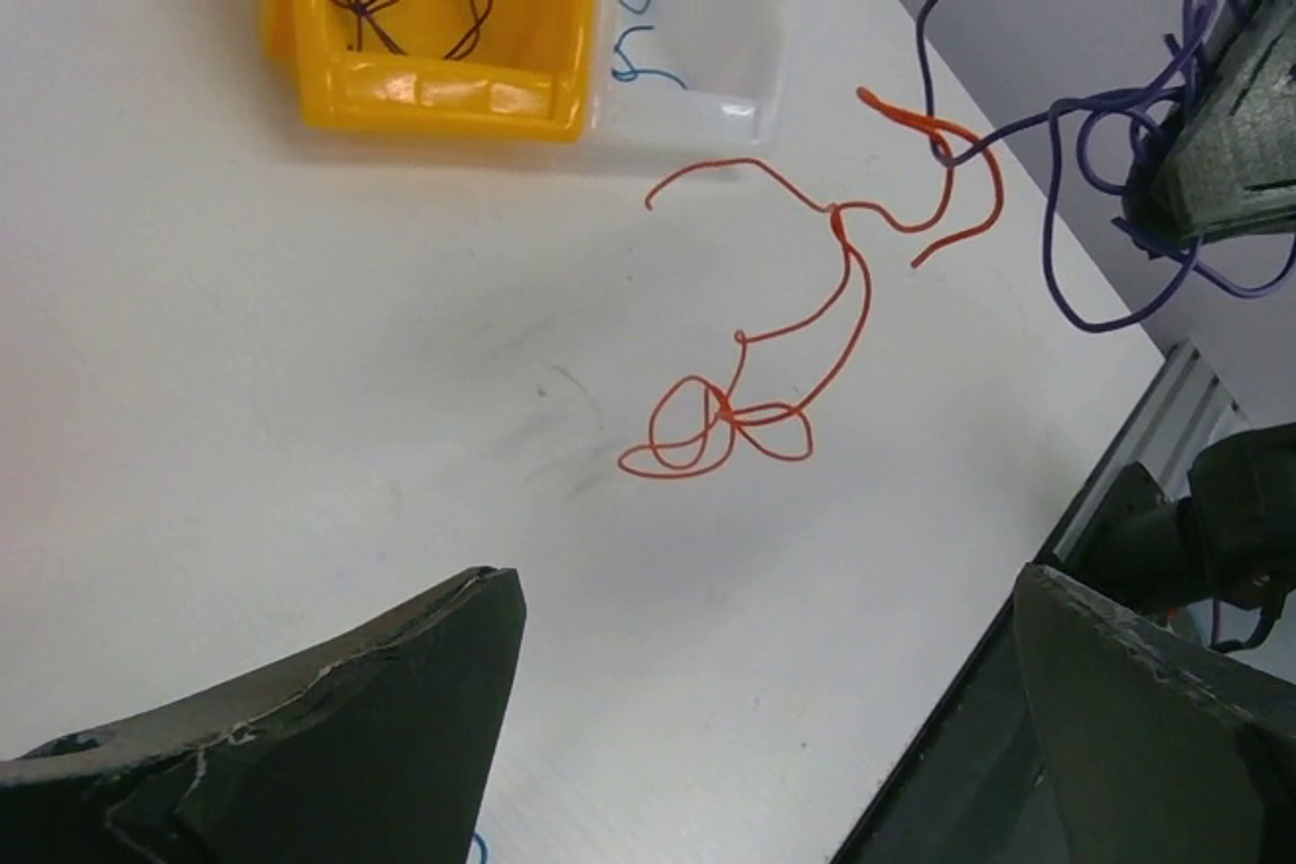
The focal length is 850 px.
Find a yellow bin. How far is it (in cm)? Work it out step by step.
Position in the image: (507, 89)
Edge pixels: (292, 71), (588, 71)
Size in the image = 588 - 292 = 296 px
Real size ≈ 12.0 cm
Depth = focal length * real size / size in the image = 850 * 12.0 / 296 = 34.5 cm
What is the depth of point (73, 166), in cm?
30.1
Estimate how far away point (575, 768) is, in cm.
32.2
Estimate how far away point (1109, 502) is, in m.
0.588
